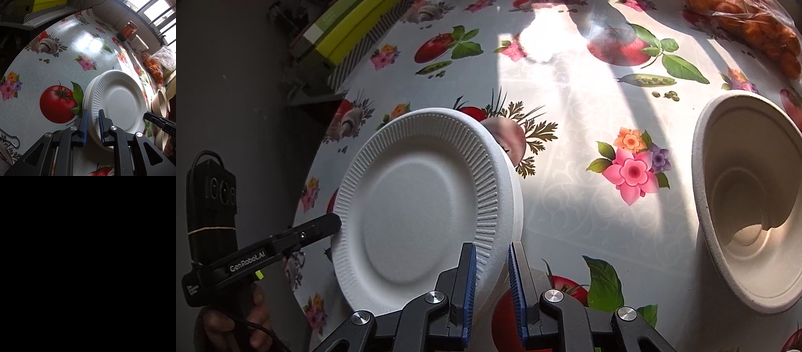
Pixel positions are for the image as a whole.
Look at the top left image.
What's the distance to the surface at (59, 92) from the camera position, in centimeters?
around 14.5 centimeters
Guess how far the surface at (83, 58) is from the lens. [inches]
around 7.9 inches
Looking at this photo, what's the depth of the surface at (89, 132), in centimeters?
around 12.4 centimeters
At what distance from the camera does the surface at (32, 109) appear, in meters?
around 0.112 meters
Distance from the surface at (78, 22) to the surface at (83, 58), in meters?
around 0.220 meters
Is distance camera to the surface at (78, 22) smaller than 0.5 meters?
yes
